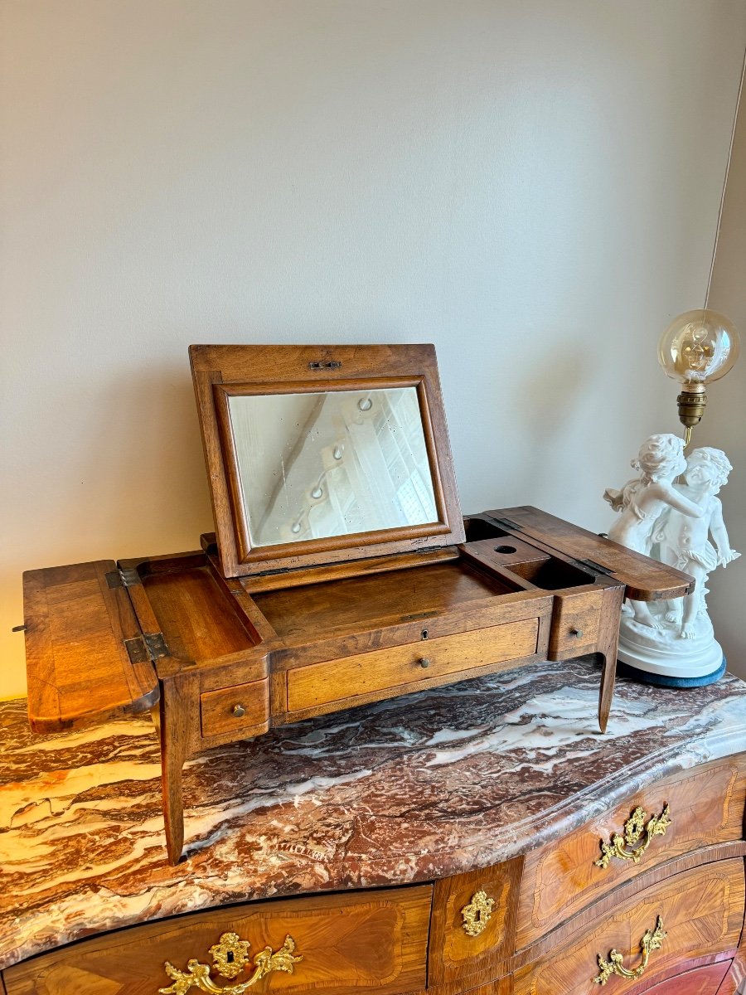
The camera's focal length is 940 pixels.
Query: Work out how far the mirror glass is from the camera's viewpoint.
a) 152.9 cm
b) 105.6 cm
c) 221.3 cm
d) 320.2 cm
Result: b
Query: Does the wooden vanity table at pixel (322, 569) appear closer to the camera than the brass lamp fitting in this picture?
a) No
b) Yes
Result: b
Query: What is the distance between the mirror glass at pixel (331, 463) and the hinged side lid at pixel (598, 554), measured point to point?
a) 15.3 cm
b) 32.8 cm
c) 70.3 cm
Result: b
